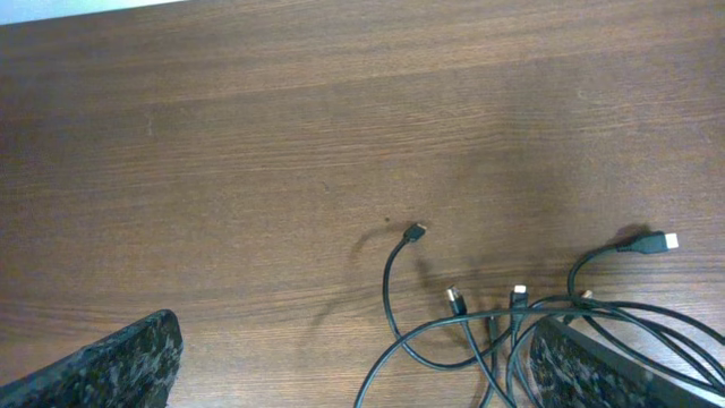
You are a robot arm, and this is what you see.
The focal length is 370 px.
(1) Tell me the distance from the viewpoint to point 622,150. [cm] Digits only.
Solution: 40.4
(2) What's the distance from my viewpoint to point 197,308 (cm)? Digits only.
Solution: 41.2
(3) Guess how far point 382,349 is from the lens. [cm] Digits only.
Solution: 38.7
(4) Depth estimate for point 475,264, please. [cm] Digits only.
Solution: 39.5
(5) please estimate depth for point 105,321
[cm] Digits only.
Solution: 41.8
(6) How far from the camera would you say point 472,232 is (cm)? Digits only.
Solution: 40.2
(7) What depth would a depth sensor at the camera report for point 653,249 (cm)? Digits only.
Solution: 37.7
